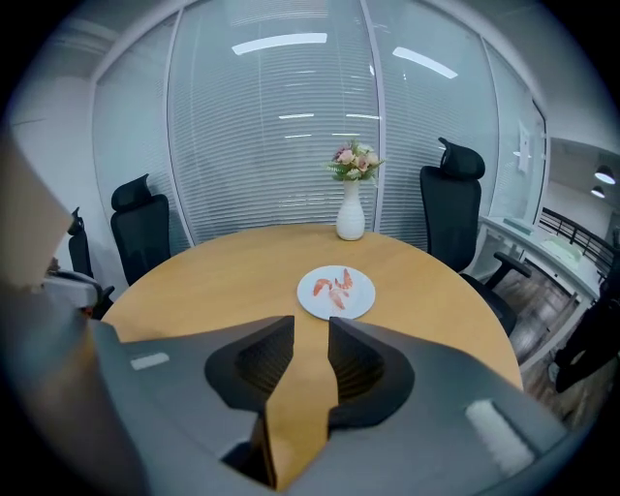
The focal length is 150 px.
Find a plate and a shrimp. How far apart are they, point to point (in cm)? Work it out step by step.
Plate: pixel (358, 305), depth ≈ 23.9 cm
Shrimp: pixel (337, 301), depth ≈ 25.5 cm
Gap across the image ≈ 3.6 cm
Depth gap = 25.5 - 23.9 = 1.6 cm
Total distance = √(gap across the image² + depth gap²) = √(3.6² + 1.6²) = 3.9 cm
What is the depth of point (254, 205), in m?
0.710
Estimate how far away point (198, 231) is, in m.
0.766
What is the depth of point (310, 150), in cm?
59.8
